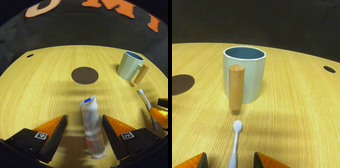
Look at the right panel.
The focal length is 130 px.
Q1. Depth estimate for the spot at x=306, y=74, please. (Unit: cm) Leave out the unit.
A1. 38.0

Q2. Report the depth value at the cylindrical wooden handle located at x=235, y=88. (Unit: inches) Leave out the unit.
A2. 7.0

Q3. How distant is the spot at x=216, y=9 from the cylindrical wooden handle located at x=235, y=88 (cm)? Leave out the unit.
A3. 43.2

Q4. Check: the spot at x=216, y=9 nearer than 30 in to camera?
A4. yes

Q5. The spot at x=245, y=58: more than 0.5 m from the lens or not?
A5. no

